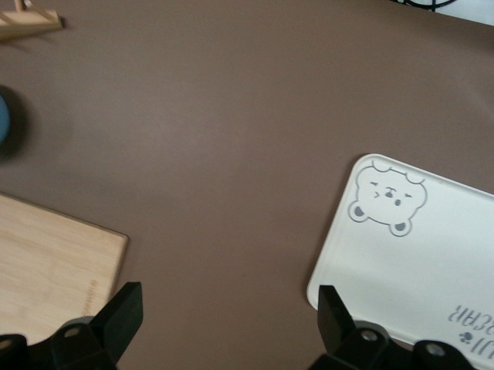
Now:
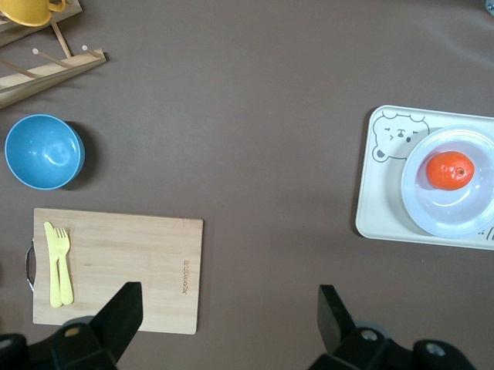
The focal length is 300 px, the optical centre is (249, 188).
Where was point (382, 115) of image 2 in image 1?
[371, 165]
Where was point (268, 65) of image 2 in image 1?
[247, 74]
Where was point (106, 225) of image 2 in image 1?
[13, 215]
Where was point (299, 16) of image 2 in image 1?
[296, 25]
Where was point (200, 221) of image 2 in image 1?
[121, 238]
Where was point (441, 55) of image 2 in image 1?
[462, 109]
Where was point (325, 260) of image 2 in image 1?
[260, 324]
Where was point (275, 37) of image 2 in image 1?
[262, 43]
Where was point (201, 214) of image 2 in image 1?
[126, 230]
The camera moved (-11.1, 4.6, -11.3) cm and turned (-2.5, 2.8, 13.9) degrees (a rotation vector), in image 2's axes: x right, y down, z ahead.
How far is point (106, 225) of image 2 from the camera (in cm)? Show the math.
In image 1: (13, 215)
Lens distortion: small
Without the rotation = (13, 215) rotated by (2.5, -2.8, -13.9) degrees = (3, 262)
Parallax in x = 3 - 106 = -103 px
Pixels from centre = 3 - 249 = -246 px
Depth = (focal length × move right - pixels from centre × move ahead) / parallax = (300 × (-11.1) - (-246) × (-11.3)) / (-103) = (-3330 - 2779.8) / (-103) = -6109.8 / (-103) = 59.3 cm
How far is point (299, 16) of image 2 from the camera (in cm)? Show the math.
In image 1: (296, 25)
Lens distortion: small
Without the rotation = (296, 25) rotated by (2.5, -2.8, -13.9) degrees = (239, 3)
Parallax in x = 239 - 299 = -60 px
Pixels from centre = 239 - 249 = -10 px
Depth = (focal length × move right - pixels from centre × move ahead) / parallax = (300 × (-11.1) - (-10) × (-11.3)) / (-60) = (-3330 - 113) / (-60) = -3443 / (-60) = 57.4 cm
